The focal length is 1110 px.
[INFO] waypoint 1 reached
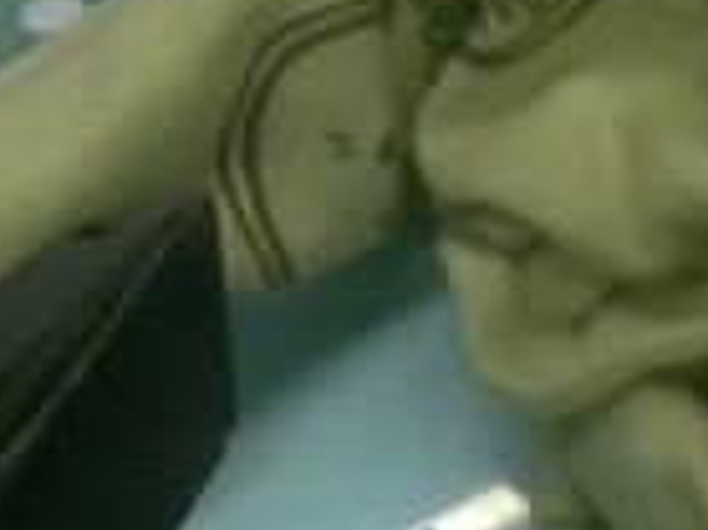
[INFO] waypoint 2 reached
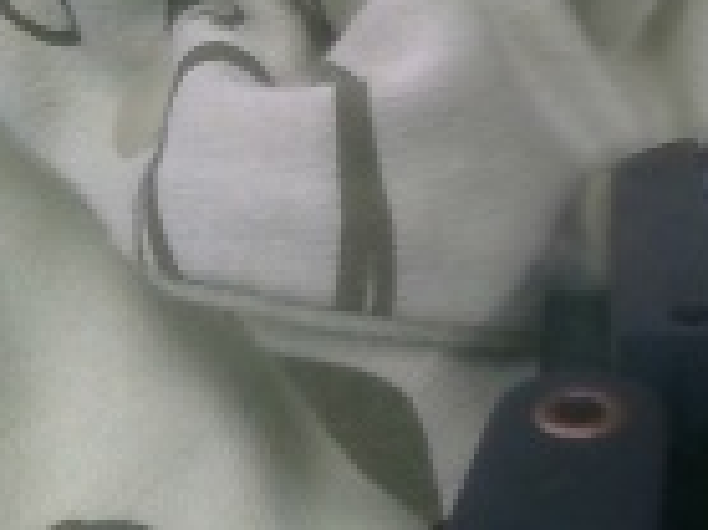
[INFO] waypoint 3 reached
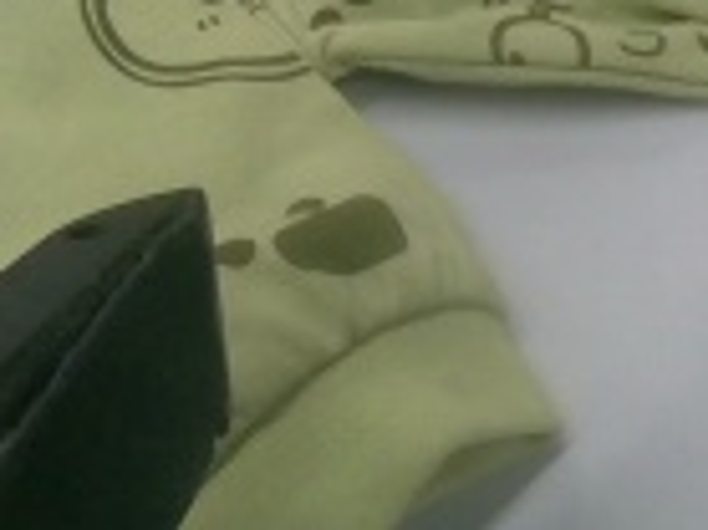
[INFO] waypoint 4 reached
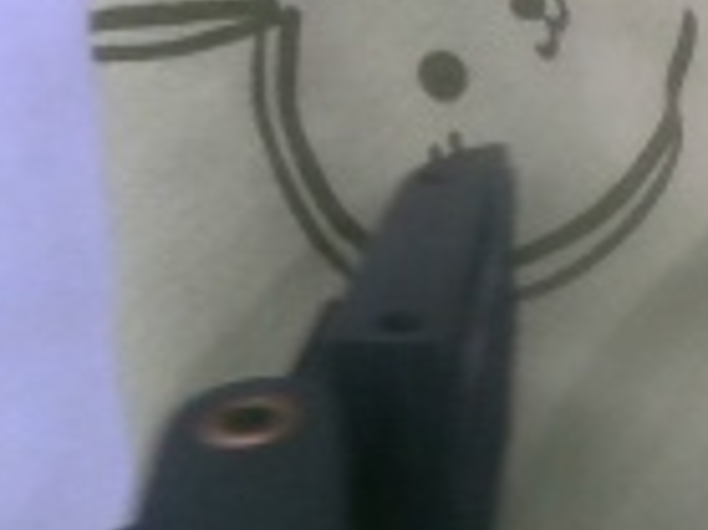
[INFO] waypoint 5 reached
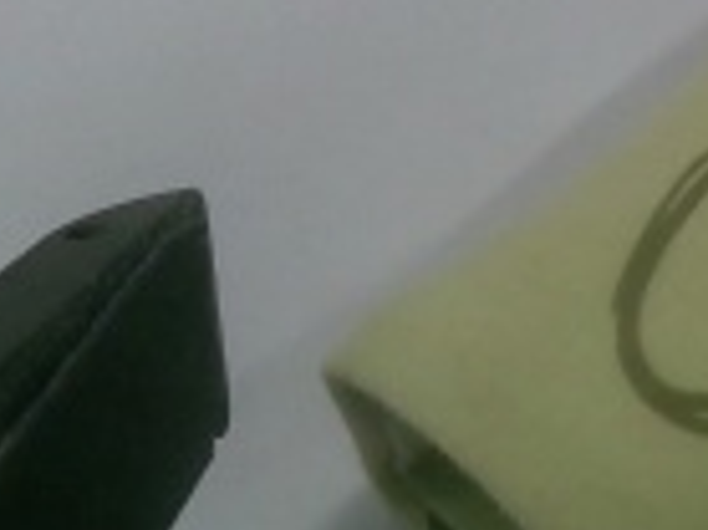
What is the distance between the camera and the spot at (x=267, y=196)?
160 millimeters
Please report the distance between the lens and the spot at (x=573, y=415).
101 millimeters
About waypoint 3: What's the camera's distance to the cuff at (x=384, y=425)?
146 millimeters
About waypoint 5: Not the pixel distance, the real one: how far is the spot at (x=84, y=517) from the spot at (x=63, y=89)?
107 millimeters
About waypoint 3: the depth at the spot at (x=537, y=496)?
160 millimeters
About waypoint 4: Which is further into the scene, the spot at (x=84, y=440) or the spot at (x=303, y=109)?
The spot at (x=84, y=440)
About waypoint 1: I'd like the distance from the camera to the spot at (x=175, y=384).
89 millimeters
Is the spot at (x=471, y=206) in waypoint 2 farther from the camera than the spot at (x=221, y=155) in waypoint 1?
Nope
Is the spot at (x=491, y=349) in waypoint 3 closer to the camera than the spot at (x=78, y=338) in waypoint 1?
Nope
